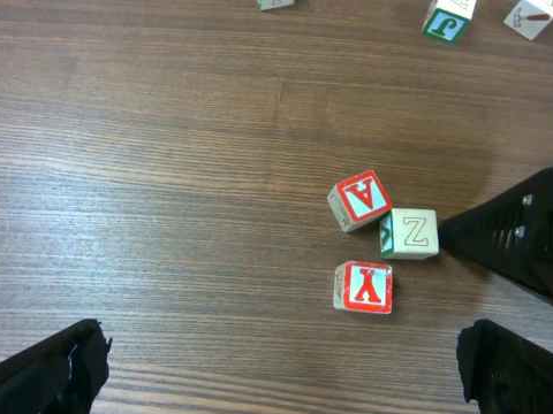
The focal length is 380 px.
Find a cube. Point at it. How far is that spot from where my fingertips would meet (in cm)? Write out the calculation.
Where the fingertips would meet: pixel (286, 340), depth ~ 9.5 cm
Cube: pixel (362, 294), depth ~ 22.7 cm
Ahead = object depth - fingertip depth = 22.7 - 9.5 = 13.2 cm
Right of the fingertips ~ 4.5 cm
Down from the fingertips ~ 1.9 cm
Straight-line distance = sqrt(ahead**2 + right**2 + down**2) = sqrt(13.2**2 + 4.5**2 + 1.9**2) = 14.1 cm
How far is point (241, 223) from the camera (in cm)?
26.5
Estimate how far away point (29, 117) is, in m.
0.276
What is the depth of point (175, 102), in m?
0.287
